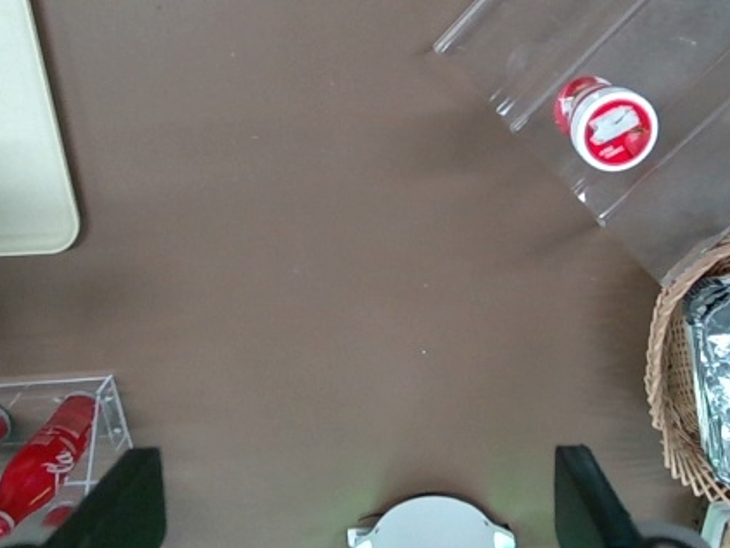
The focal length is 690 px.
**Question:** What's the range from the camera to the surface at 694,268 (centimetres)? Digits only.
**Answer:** 57.0

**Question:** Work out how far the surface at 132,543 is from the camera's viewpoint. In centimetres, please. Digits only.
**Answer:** 13.4

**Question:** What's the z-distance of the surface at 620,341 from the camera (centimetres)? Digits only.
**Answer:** 68.1

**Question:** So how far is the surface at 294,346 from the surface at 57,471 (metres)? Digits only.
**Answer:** 0.227

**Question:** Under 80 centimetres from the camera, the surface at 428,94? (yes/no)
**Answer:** Yes.

